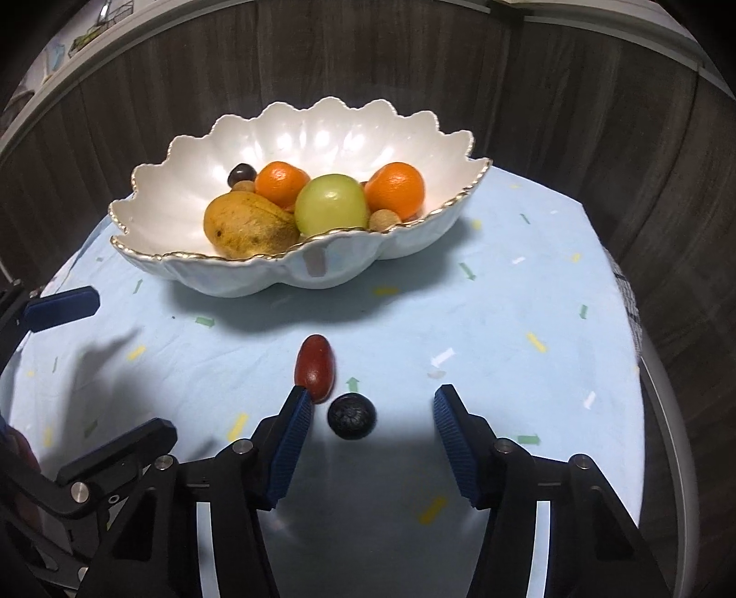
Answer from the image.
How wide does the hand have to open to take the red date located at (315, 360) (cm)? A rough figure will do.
Approx. 2 cm.
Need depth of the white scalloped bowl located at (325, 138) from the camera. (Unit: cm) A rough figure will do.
Approx. 26 cm.
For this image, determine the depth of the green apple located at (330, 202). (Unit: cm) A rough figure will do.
Approx. 15 cm.
